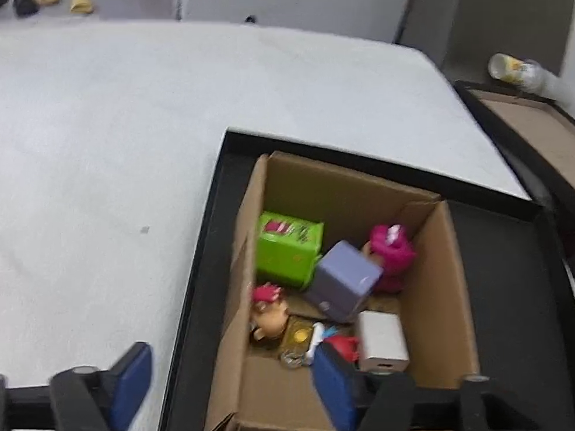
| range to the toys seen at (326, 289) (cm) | 32 |
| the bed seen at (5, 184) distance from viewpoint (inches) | 16 |
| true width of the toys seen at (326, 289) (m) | 0.04 |
